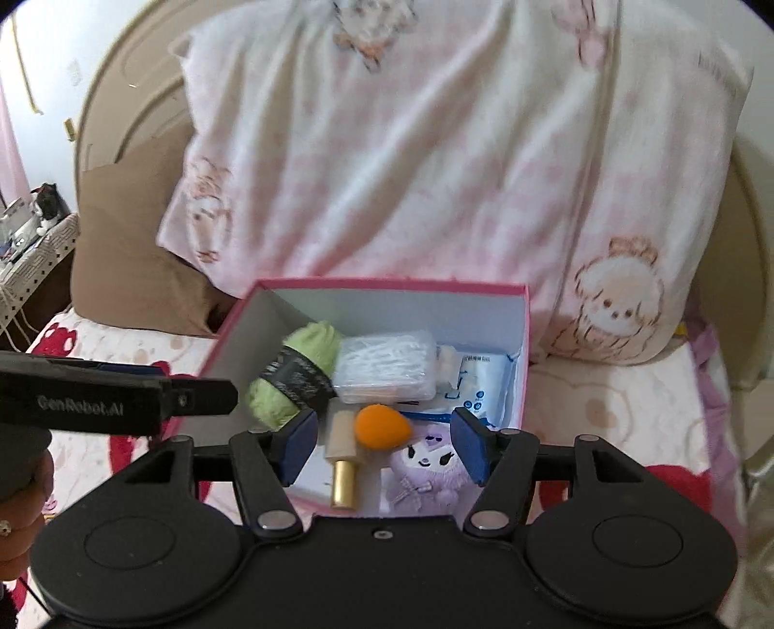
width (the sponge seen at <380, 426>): 2 inches
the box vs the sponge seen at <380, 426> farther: the box
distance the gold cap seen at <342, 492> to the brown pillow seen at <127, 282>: 19 inches
